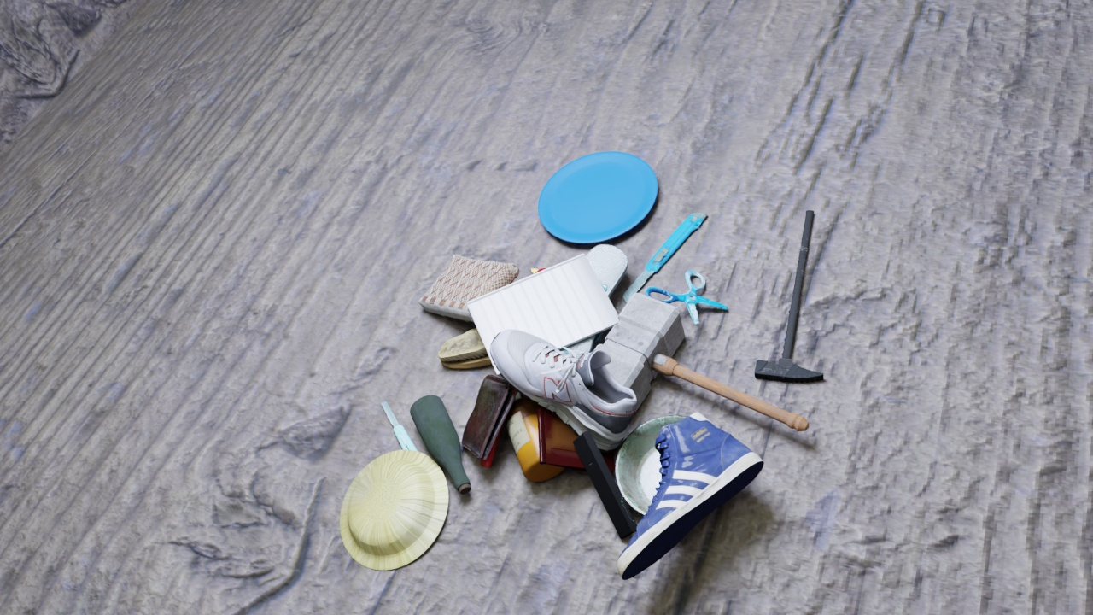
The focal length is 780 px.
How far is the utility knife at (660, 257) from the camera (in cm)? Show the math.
Edges: (702, 212), (623, 297)
Actual size across the line of sight ~ 19.7 cm
Apparent size = sqrt((702 - 623)**2 + (297 - 212)**2) = 116 px
Distance from the camera = focal length * actual size / apparent size = 780 * 19.7 / 116 = 132.5 cm
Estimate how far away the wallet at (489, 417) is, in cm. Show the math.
Edges: (503, 378), (472, 456)
Actual size across the line of sight ~ 12.8 cm
Apparent size = sqrt((503 - 472)**2 + (456 - 378)**2) = 84 px
Distance from the camera = focal length * actual size / apparent size = 780 * 12.8 / 84 = 118.9 cm
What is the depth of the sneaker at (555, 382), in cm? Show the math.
Edges: (497, 334), (631, 431)
Actual size across the line of sight ~ 23.3 cm
Apparent size = sqrt((631 - 497)**2 + (431 - 334)**2) = 165 px
Distance from the camera = focal length * actual size / apparent size = 780 * 23.3 / 165 = 110.1 cm
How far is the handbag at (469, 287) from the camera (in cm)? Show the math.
Edges: (420, 304), (518, 268)
Actual size across the line of sight ~ 18.2 cm
Apparent size = sqrt((518 - 420)**2 + (304 - 268)**2) = 104 px
Distance from the camera = focal length * actual size / apparent size = 780 * 18.2 / 104 = 136.5 cm
